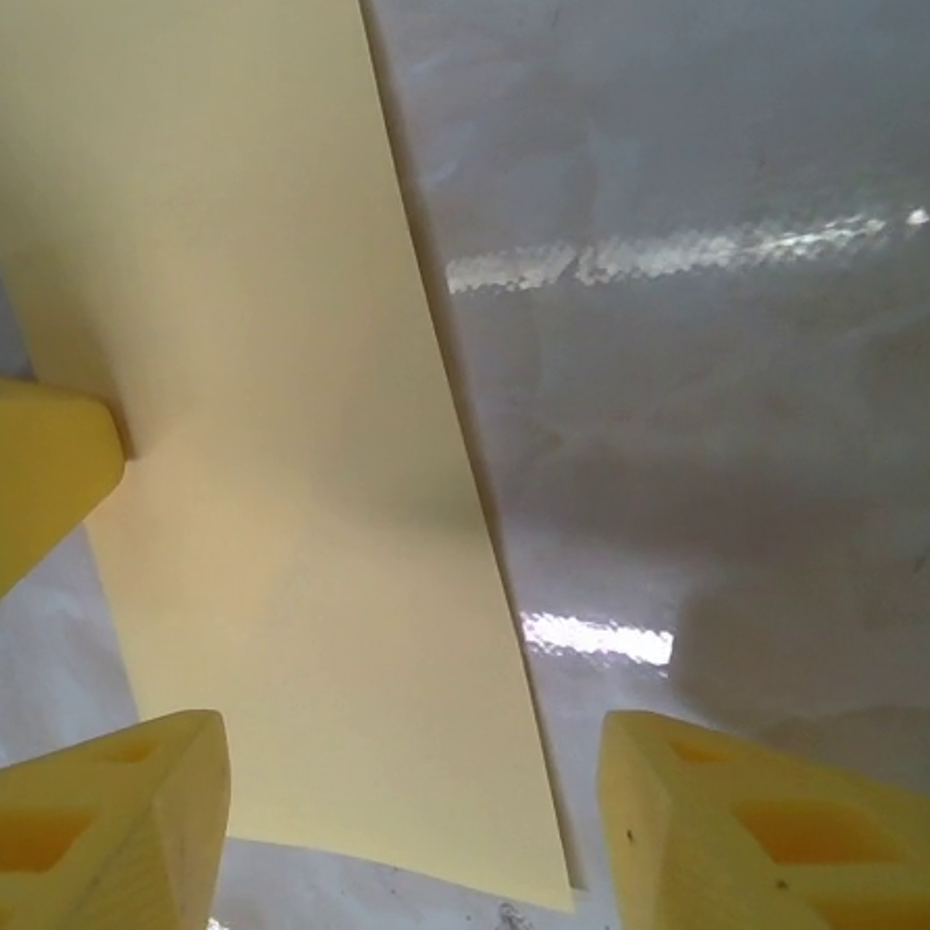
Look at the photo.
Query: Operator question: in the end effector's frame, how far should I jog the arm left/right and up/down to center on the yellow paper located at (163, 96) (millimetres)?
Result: 38 millimetres to the left / 66 millimetres up
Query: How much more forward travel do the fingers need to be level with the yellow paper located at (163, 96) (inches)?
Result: 2.5 inches
